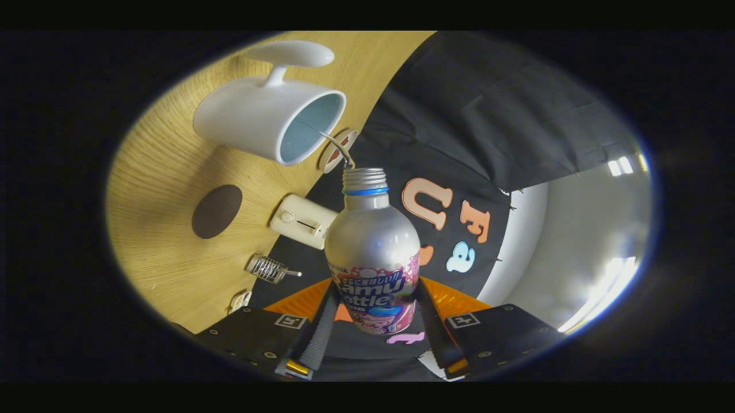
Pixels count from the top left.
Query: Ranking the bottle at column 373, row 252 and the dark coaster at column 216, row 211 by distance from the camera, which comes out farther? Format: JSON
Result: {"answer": "dark coaster"}
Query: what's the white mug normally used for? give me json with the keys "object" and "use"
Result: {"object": "white mug", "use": "holding drinks"}
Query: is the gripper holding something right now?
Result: yes, it's got a silver bottle between its fingers.
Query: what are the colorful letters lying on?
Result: on the black cloth
